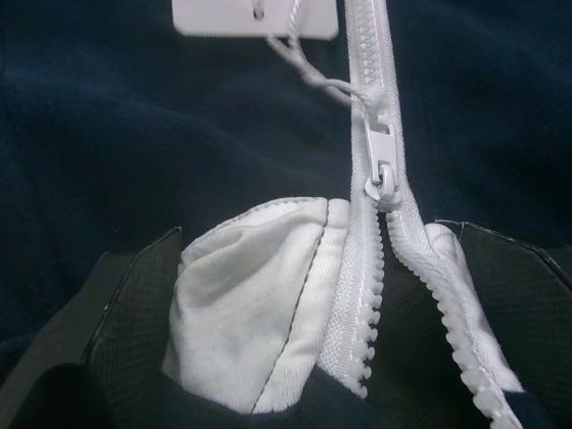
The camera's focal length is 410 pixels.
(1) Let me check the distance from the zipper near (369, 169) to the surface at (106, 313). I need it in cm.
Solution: 6.9 centimetres
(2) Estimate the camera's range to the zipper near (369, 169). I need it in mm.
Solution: 103 millimetres
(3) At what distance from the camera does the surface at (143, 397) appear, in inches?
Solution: 2.9 inches
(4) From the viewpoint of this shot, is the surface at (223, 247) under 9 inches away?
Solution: Yes
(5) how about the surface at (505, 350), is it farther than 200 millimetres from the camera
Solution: No
